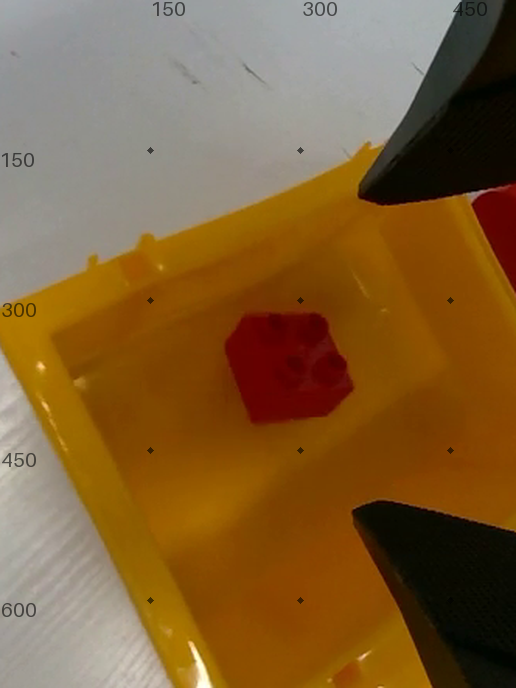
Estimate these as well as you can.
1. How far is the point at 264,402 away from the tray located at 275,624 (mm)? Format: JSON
{"estimate_mm": 73}
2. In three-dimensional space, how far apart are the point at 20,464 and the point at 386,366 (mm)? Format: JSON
{"estimate_mm": 140}
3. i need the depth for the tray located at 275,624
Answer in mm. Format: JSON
{"estimate_mm": 182}
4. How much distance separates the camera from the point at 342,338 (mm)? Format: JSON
{"estimate_mm": 243}
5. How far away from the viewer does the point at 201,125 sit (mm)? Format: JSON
{"estimate_mm": 243}
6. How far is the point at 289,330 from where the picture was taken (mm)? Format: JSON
{"estimate_mm": 221}
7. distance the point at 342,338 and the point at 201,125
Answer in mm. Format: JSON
{"estimate_mm": 102}
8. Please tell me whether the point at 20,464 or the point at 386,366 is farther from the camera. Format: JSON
{"estimate": "point at 386,366"}
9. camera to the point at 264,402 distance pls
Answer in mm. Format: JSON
{"estimate_mm": 219}
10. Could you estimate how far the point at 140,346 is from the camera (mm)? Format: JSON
{"estimate_mm": 217}
